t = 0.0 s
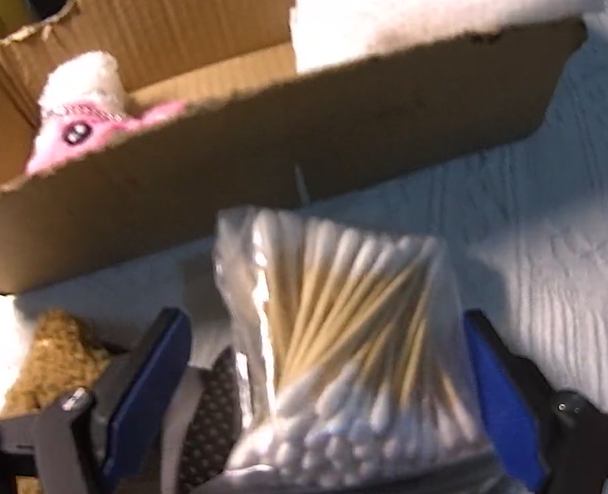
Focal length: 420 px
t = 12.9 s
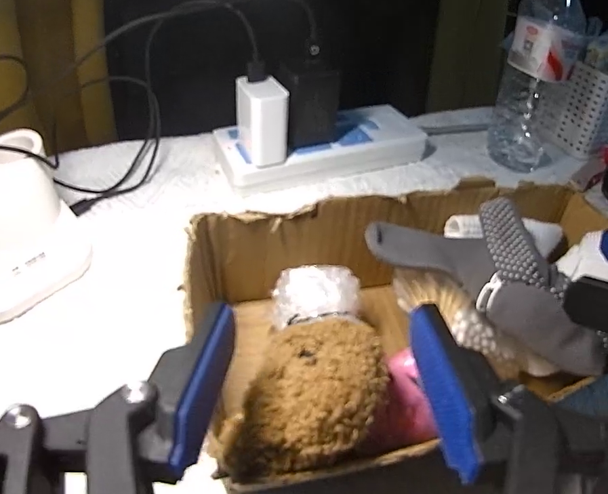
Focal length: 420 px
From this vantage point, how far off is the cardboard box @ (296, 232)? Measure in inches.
approximately 8.5 inches
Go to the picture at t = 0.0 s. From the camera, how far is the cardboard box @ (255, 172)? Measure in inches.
approximately 5.0 inches
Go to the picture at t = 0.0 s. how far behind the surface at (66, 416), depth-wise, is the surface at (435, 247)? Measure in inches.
approximately 1.9 inches
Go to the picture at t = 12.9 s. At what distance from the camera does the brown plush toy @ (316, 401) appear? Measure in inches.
approximately 5.0 inches
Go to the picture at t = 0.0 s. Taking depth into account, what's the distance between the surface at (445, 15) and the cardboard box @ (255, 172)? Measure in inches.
approximately 3.0 inches
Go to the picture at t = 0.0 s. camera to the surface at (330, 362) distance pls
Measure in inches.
approximately 3.6 inches
